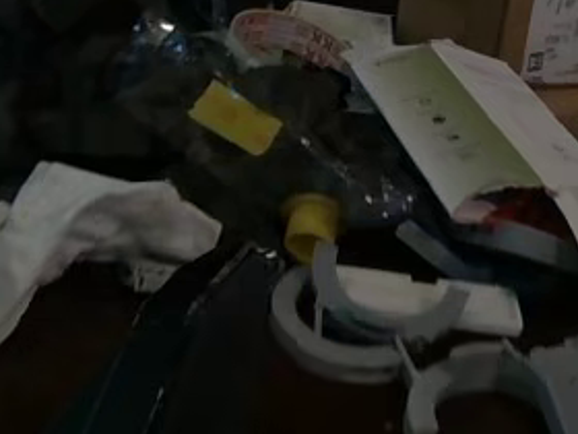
**By what amount is the spot at pixel (54, 50) deeper than the spot at pixel (100, 174)?**
5.9 cm

**please estimate depth for the spot at pixel (108, 191)**
33.9 cm

**what is distance of the spot at pixel (546, 34) to the camera**
50.7 cm

**Which is at less depth: the spot at pixel (453, 15) or the spot at pixel (120, 141)?**
The spot at pixel (120, 141)

**Find the depth of the spot at pixel (242, 389).**
10.0 cm

**Estimate, in the real 3D scene, the distance from the spot at pixel (546, 34) to the spot at pixel (100, 174).**
30.0 cm

